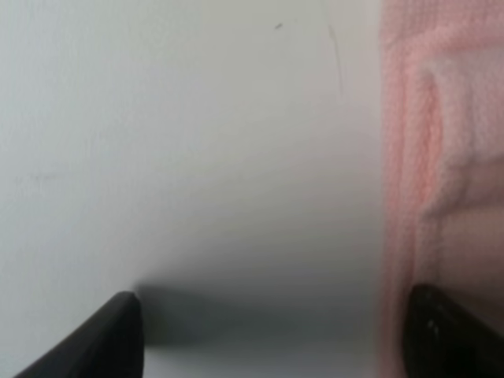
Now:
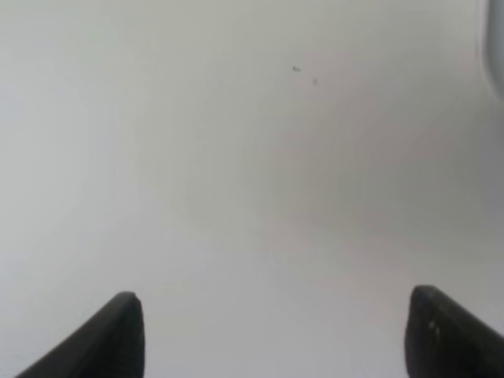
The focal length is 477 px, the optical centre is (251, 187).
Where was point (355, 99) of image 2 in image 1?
out of view
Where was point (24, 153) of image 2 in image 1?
out of view
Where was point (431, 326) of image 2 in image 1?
on the gripper
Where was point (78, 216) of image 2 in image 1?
out of view
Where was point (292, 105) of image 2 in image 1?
out of view
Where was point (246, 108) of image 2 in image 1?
out of view
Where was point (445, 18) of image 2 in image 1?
out of view
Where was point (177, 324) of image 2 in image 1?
[162, 184]
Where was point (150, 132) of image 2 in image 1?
out of view
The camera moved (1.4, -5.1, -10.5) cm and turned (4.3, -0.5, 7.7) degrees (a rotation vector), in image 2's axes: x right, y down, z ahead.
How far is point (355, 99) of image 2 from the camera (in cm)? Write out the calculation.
Match in image 1: out of view, so can't triangulate
Depth by eye ≈ 18.8 cm
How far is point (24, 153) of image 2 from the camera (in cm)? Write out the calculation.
Match in image 1: out of view, so can't triangulate
Depth by eye ≈ 18.9 cm
